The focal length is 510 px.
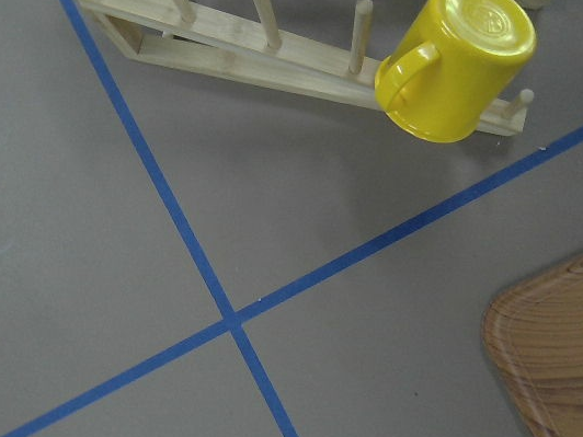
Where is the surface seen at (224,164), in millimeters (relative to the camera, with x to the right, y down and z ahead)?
(-53, -42, 402)

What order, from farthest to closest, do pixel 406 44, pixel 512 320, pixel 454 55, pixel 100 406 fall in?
pixel 100 406 → pixel 512 320 → pixel 406 44 → pixel 454 55

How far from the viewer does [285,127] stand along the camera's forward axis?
0.401 meters

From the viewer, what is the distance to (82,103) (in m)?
0.413

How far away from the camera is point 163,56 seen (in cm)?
40.6

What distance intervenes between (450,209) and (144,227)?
0.239 m

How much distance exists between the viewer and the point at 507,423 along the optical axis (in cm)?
37.3

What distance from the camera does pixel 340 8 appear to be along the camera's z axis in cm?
40.3

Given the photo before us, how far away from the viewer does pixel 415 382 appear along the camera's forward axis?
1.247 ft

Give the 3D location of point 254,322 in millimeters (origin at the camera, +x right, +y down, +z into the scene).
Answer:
(-28, 81, 392)

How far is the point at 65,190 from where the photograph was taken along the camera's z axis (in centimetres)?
40.9

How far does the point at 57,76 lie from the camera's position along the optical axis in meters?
0.416

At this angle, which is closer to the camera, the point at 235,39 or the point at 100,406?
the point at 235,39

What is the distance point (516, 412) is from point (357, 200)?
193 mm

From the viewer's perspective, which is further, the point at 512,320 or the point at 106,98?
the point at 106,98

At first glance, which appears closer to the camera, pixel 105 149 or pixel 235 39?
pixel 235 39

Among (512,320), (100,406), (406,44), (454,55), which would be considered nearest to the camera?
(454,55)

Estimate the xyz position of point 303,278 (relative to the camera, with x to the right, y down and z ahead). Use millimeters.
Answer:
(9, 47, 392)

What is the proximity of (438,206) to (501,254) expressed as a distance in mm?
57

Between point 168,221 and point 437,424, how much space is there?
0.841 ft

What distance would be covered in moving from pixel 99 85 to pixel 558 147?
1.182ft

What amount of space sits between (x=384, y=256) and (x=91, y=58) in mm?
285

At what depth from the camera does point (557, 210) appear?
15.11 inches
